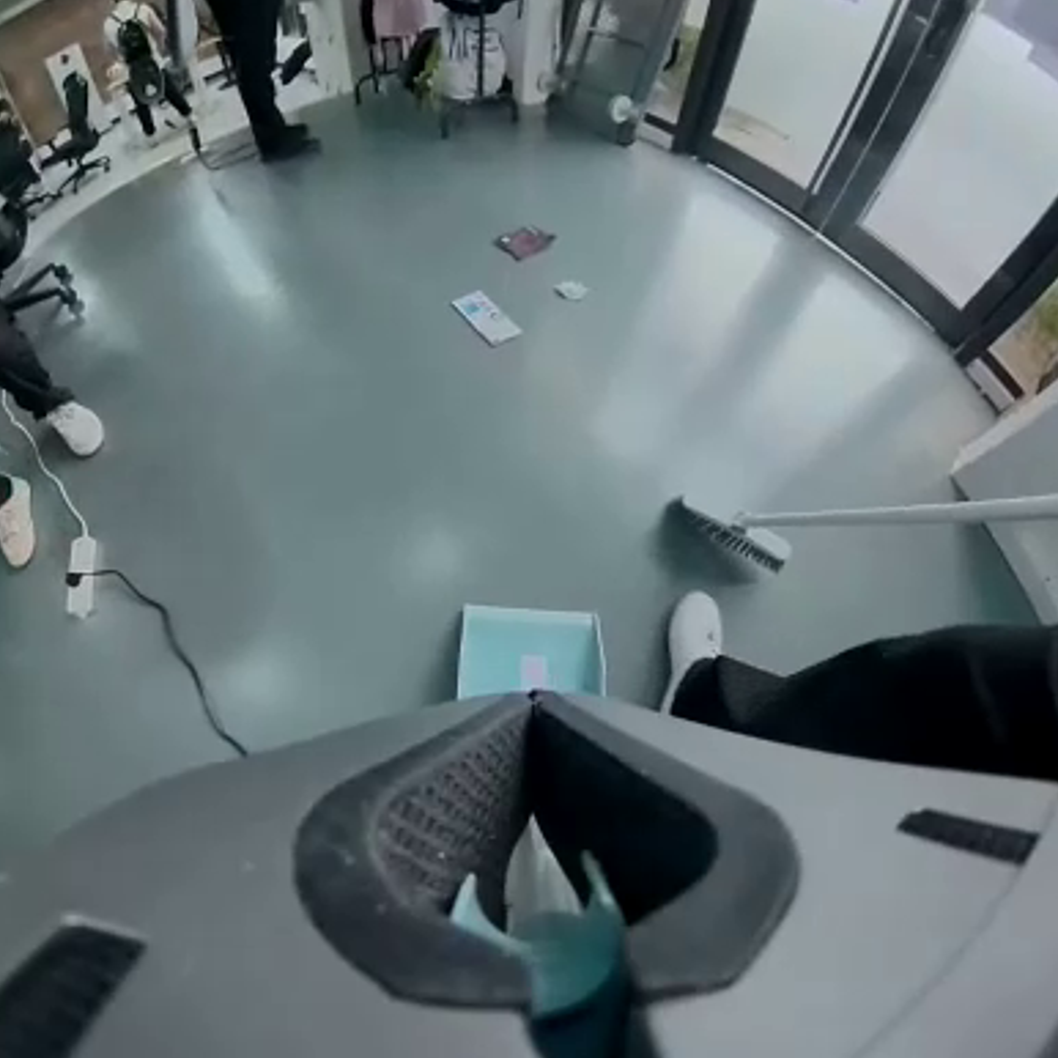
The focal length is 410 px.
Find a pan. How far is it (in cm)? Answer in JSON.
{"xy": [533, 650], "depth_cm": 72.9}
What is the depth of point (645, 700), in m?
0.712
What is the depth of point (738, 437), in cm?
98.7
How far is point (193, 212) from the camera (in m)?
1.362
